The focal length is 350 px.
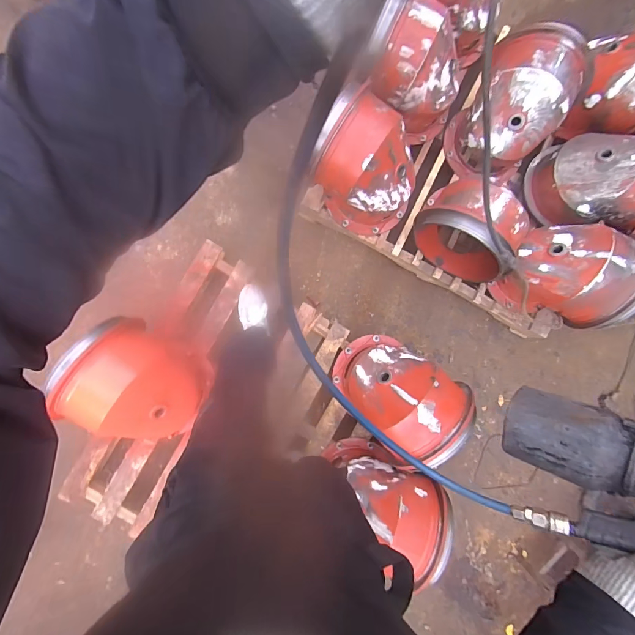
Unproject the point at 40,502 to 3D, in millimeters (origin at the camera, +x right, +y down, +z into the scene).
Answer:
(-133, 89, 169)

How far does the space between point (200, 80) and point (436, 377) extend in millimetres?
1069

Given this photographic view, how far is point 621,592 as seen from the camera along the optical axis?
337 mm

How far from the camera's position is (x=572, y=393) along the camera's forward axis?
152.4 cm

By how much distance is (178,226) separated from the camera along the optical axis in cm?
136.6

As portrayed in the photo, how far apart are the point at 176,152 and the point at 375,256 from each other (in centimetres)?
135.8

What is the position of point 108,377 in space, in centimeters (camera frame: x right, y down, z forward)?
(-56.0, 16.0, 94.5)

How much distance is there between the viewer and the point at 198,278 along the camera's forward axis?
130.5 cm

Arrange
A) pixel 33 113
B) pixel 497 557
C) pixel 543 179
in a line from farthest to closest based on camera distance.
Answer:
1. pixel 497 557
2. pixel 543 179
3. pixel 33 113

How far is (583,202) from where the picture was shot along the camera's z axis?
1228mm

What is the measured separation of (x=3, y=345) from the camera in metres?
0.143

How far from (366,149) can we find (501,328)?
953 millimetres

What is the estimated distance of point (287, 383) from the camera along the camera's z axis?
136.0 cm

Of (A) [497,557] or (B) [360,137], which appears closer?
(B) [360,137]

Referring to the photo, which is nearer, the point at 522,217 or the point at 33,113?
the point at 33,113

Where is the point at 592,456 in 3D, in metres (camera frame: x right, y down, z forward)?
(0.323, 0.163, 0.413)

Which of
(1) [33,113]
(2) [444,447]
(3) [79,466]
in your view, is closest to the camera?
(1) [33,113]

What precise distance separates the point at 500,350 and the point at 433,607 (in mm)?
1115

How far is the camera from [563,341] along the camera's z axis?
154.5cm

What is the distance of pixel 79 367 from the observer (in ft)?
3.016

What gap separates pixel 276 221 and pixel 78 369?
2.992 ft

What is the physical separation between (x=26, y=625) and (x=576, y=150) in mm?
2588

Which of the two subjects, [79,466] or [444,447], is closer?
[444,447]
